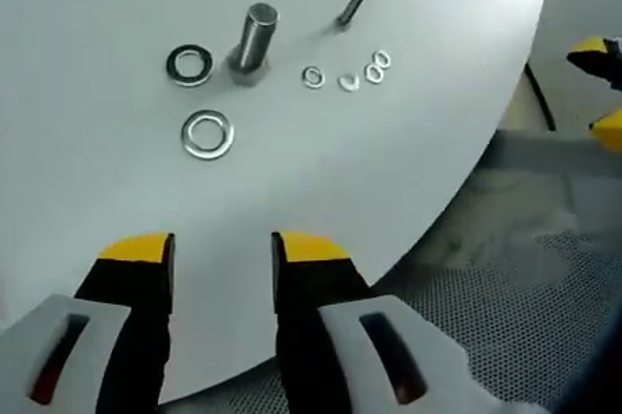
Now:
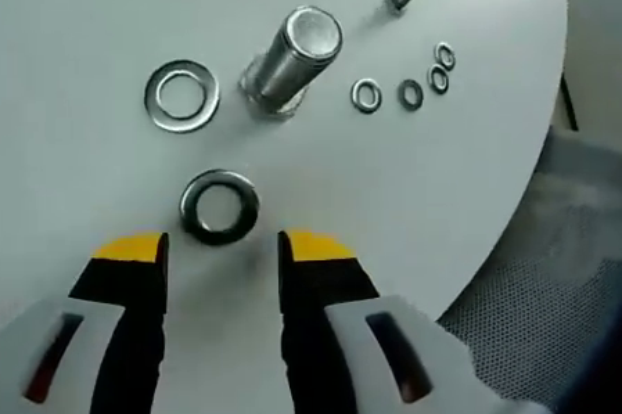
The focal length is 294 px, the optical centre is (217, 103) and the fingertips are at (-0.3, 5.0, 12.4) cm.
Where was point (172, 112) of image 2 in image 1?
[182, 74]
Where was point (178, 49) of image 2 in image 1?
[190, 38]
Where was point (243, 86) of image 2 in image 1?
[230, 60]
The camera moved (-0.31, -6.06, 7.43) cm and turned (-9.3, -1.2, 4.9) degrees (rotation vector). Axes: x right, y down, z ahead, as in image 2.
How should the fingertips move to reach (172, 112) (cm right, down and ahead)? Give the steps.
In image 1: (182, 74)
Lens distortion: small
With the camera's turn undone = (182, 74) rotated by (9.3, 1.2, -4.9) degrees = (183, 28)
Shift in y = 28 − 112 = -84 px
Pixels from centre = 28 − 103 = -75 px
Depth = (focal length × move down − pixels from centre × move ahead) ÷ shift = (294 × (-6.06) − (-75) × 7.43) ÷ (-84) = (-1781.64 − (-557.25)) ÷ (-84) = -1224.39 ÷ (-84) = 14.6 cm
Right of the camera = (x − centre x) × depth ÷ focal length = (172 − 217) × 14.6 ÷ 294 = -2.2 cm
Down from the camera = (y − centre y) × depth ÷ focal length = (112 − 103) × 14.6 ÷ 294 = 0.4 cm
Offset = (right, down, depth) − fingertips = (-2.2, 0.4, 14.6) − (-0.3, 5.0, 12.4) = (-1.9, -4.6, 2.2) cm
Between the fingers? no
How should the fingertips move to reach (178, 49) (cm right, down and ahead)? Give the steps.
In image 1: (190, 38)
Lens distortion: small
With the camera's turn undone = (190, 38) rotated by (9.3, 1.2, -4.9) degrees = (187, -12)
Shift in y = -12 − 49 = -61 px
Pixels from centre = -12 − 103 = -115 px
Depth = (focal length × move down − pixels from centre × move ahead) ÷ shift = (294 × (-6.06) − (-115) × 7.43) ÷ (-61) = (-1781.64 − (-854.45)) ÷ (-61) = -927.19 ÷ (-61) = 15.2 cm
Right of the camera = (x − centre x) × depth ÷ focal length = (178 − 217) × 15.2 ÷ 294 = -2.0 cm
Down from the camera = (y − centre y) × depth ÷ focal length = (49 − 103) × 15.2 ÷ 294 = -2.8 cm
Offset = (right, down, depth) − fingertips = (-2.0, -2.8, 15.2) − (-0.3, 5.0, 12.4) = (-1.7, -7.8, 2.8) cm
Between the fingers? no
